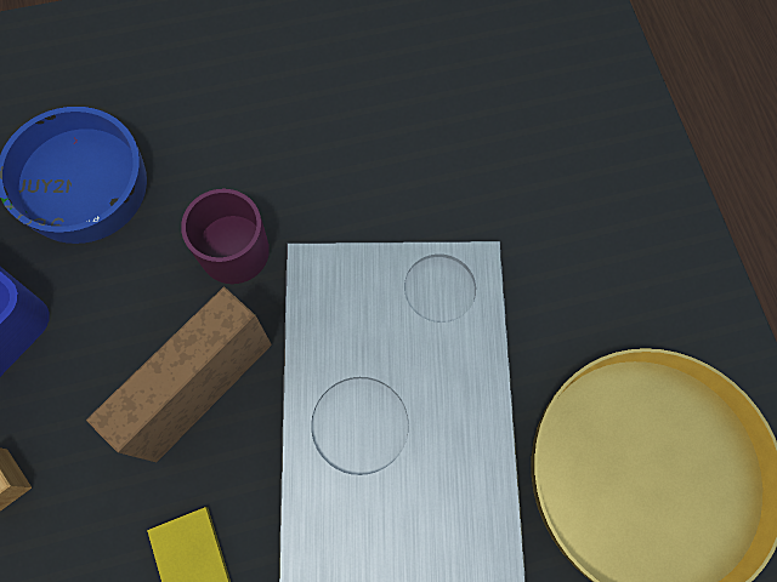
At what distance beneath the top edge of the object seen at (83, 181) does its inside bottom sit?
0.5 inches
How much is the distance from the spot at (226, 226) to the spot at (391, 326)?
3.6 inches
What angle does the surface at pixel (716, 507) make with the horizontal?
0°
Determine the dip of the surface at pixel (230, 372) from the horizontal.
90°
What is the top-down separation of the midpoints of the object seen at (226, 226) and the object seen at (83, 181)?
3.3 inches
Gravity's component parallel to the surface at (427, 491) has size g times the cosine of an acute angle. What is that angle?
90°
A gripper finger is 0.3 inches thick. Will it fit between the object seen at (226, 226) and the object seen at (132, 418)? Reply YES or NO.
YES
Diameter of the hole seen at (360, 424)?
1.7 inches
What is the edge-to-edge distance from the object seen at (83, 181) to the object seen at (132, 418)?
2.9 inches
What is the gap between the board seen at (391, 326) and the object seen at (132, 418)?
0.3 inches
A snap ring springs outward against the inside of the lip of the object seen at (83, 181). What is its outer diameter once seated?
2.3 inches
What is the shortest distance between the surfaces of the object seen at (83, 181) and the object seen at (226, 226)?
1.3 inches
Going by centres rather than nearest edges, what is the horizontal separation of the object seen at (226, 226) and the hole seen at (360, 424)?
4.1 inches
